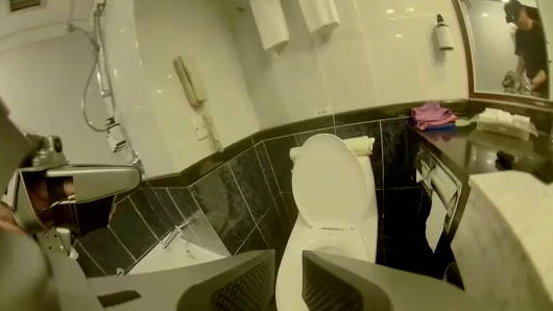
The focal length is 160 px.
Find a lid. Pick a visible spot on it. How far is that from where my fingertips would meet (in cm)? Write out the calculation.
Where the fingertips would meet: at (280, 246), depth ≈ 10.7 cm
Lid: at (329, 186), depth ≈ 71.1 cm
Forward = object depth − fingertip depth = 71.1 − 10.7 = 60.4 cm
Right of the fingertips ≈ 18.7 cm
Down from the fingertips ≈ 1.0 cm
Straight-line distance = √(forward² + right² + down²) = √(60.4² + 18.7² + 1.0²) = 63.2 cm
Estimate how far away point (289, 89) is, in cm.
79.1
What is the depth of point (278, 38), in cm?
59.5
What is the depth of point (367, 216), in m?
0.718
